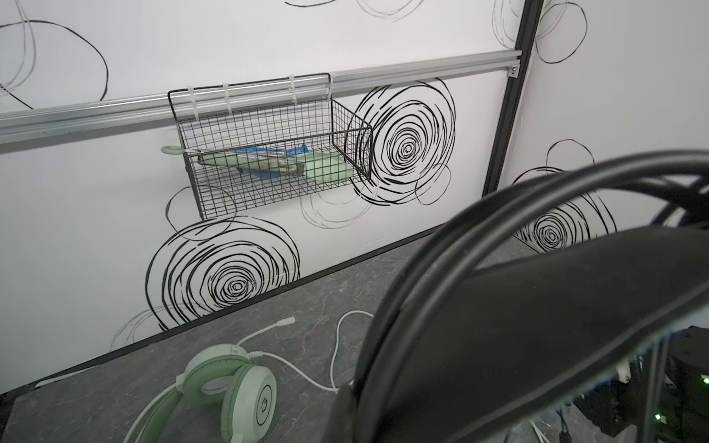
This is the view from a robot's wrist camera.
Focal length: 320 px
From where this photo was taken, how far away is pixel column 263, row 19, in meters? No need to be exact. 0.51 m
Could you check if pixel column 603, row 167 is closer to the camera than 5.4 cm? no
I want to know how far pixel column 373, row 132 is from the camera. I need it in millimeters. 714 mm
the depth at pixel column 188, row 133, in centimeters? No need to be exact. 52 cm
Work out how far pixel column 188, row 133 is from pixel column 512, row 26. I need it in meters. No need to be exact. 0.75 m
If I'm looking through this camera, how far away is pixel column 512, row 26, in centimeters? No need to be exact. 74 cm
